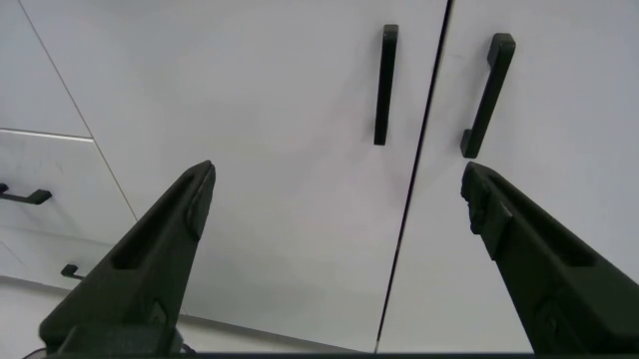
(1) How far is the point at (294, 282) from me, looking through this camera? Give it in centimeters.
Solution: 51.9 cm
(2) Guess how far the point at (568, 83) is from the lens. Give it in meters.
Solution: 0.255 m
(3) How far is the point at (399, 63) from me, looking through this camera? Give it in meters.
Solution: 0.270 m
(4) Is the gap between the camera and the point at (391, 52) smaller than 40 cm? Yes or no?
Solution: Yes
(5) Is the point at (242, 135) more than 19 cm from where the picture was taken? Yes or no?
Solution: Yes
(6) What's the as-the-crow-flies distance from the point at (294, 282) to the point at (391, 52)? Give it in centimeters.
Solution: 39.2 cm
